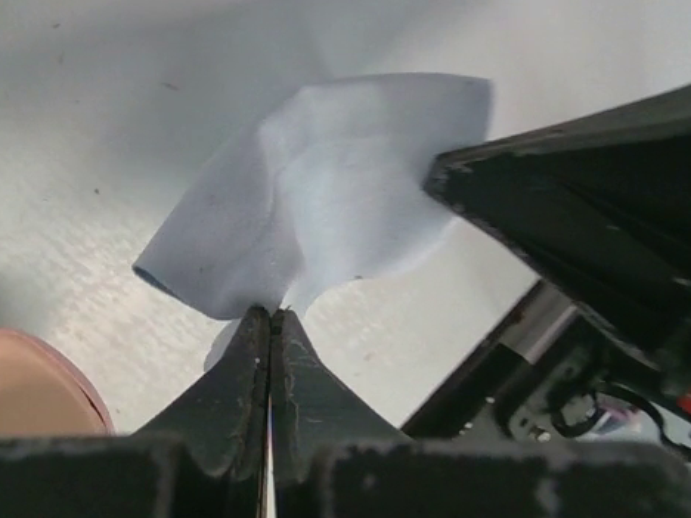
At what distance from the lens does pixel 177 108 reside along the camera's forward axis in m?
0.193

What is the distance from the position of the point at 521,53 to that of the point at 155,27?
0.163m

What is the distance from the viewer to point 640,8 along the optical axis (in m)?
0.313

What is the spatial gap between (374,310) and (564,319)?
145 mm

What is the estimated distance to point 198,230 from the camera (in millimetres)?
138

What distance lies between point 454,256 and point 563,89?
0.092 meters

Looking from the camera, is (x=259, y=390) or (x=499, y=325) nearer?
(x=259, y=390)

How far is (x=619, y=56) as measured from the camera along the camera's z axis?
12.53 inches

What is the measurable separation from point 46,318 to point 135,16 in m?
0.097

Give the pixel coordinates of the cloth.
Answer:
(331,195)

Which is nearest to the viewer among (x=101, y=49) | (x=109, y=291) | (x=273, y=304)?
(x=273, y=304)

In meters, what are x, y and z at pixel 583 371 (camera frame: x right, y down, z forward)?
(0.138, 0.066, 0.390)

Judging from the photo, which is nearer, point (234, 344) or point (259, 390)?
point (259, 390)

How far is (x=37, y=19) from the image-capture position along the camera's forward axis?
0.160 m

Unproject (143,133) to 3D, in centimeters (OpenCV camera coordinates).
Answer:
(-6.2, -3.9, 18.9)

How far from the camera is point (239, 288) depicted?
0.146 metres

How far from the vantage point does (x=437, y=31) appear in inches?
9.60

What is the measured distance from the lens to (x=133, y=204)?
19.6 centimetres
